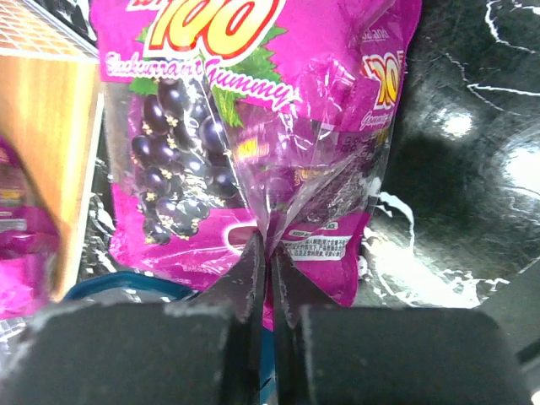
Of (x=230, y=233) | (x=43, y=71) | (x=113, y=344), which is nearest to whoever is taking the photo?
(x=113, y=344)

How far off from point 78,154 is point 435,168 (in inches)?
11.04

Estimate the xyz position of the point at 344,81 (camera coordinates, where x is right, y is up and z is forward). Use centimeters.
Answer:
(2.4, 4.2, 11.0)

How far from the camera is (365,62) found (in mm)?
113

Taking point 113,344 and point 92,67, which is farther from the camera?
point 92,67

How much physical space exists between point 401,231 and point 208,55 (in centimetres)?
12.1

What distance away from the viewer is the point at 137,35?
12.4 cm

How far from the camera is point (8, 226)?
30.3 centimetres

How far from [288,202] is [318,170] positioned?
1.6 centimetres

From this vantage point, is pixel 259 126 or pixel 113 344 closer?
pixel 113 344

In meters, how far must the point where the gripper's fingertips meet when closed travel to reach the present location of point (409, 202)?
0.073

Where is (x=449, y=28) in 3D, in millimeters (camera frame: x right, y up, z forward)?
(73, 74, 136)

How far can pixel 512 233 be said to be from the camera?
142mm

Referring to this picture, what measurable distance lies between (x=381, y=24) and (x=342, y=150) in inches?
1.87

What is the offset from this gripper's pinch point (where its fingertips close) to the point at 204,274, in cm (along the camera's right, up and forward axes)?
(-3.0, -1.3, 0.5)

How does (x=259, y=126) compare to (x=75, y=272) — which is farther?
(x=75, y=272)

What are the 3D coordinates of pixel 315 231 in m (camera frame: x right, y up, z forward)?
(0.017, -0.010, 0.136)

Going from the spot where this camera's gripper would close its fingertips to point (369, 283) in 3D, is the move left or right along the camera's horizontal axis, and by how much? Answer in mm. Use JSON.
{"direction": "right", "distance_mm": 55}

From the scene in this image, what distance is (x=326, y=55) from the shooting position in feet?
0.354

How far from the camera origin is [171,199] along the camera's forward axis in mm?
142

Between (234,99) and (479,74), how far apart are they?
0.334 ft

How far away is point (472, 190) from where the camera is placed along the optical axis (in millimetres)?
146

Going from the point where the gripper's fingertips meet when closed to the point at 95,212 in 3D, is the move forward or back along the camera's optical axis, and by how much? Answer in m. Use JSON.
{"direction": "forward", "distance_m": 0.166}

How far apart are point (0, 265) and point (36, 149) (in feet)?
0.380

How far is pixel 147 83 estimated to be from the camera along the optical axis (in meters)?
0.126

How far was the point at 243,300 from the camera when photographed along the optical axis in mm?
81

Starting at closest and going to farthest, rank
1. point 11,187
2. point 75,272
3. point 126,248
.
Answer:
point 126,248 → point 11,187 → point 75,272
